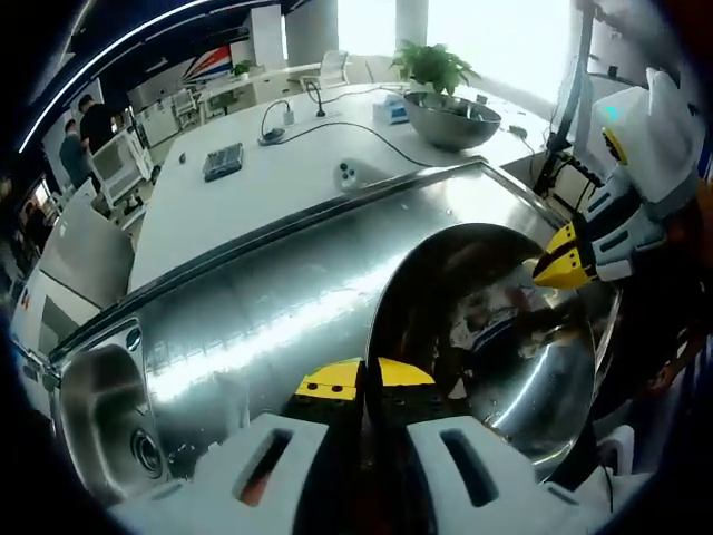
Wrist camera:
Point [449, 256] and the drainboard at pixel [279, 301] are 7.1 inches apart.
Point [196, 321] and point [361, 66] are 149.8 inches apart.
Point [401, 137] and point [555, 294] are 23.6 inches apart.
The drainboard at pixel [279, 301] sits 9.5 inches from the camera.
From the viewpoint of this photo, point [401, 137] is 24.3 inches away.
